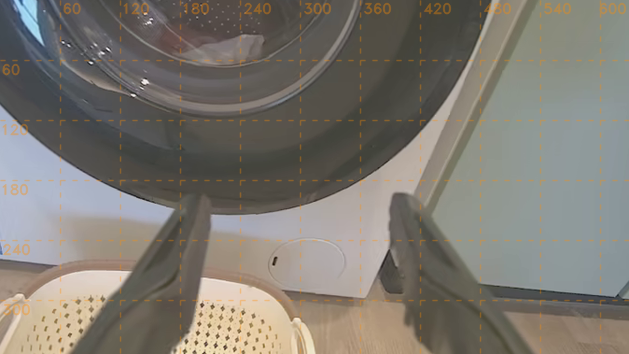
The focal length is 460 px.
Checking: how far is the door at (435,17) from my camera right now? Approx. 15.6 in
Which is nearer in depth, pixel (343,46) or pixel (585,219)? Pixel (343,46)
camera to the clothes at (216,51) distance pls Approx. 19.3 in
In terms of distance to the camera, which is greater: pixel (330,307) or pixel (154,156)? Pixel (330,307)
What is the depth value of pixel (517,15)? Approx. 19.0 in
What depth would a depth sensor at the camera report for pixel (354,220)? Approx. 25.0 in
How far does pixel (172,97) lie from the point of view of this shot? Approx. 19.1 in
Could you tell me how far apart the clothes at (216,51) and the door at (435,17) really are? Approx. 9.1 in
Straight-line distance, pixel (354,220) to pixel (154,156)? Approx. 10.9 in
